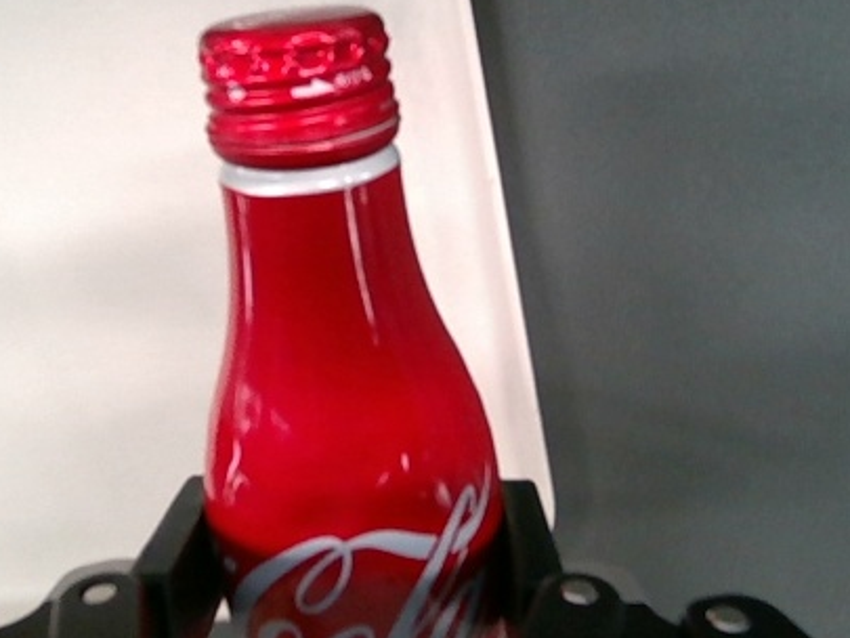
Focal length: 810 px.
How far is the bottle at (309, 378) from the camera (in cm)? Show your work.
Physical span ≈ 3.6 cm
Opposite edges: (219, 383), (466, 371)
Apparent span = sqrt((466 - 219)^2 + (383 - 371)^2) = 247 px
Distance from the camera = focal length * physical span / apparent span = 810 * 3.6 / 247 = 11.8 cm
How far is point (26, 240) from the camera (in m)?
0.274
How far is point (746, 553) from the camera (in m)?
0.256
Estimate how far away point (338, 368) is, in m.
0.108
